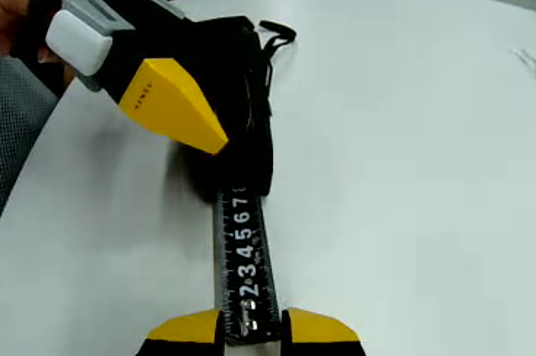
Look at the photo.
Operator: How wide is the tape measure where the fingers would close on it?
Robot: approx. 0.023 metres
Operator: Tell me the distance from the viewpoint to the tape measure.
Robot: approx. 0.141 metres
